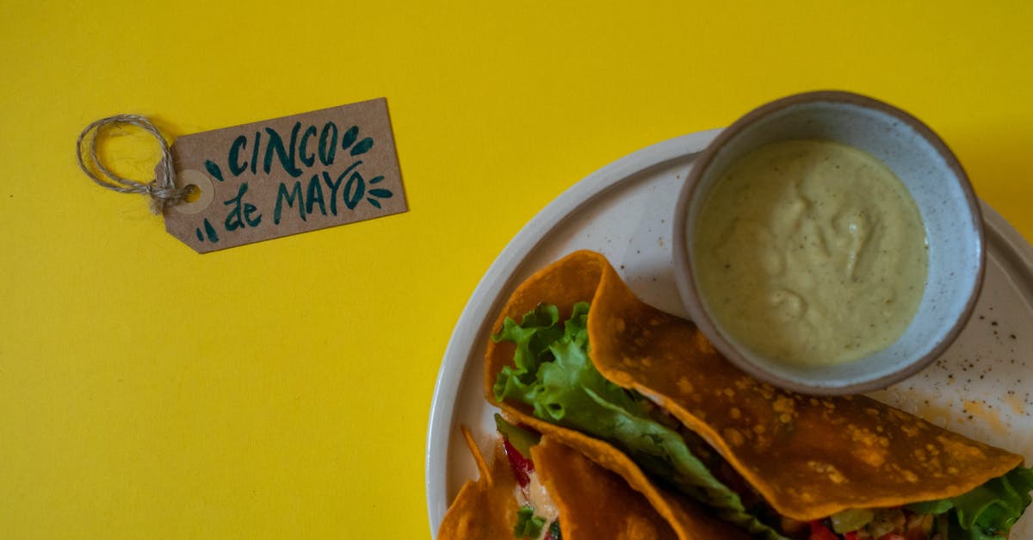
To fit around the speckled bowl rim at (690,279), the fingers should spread 0.079 meters.
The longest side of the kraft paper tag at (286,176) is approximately 0.085 meters.
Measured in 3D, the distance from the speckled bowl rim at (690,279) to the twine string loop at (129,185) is 0.210 meters.
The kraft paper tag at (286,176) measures 0.041 meters across.
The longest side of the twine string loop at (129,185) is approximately 0.044 meters.
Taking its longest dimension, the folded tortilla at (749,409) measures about 0.138 meters.
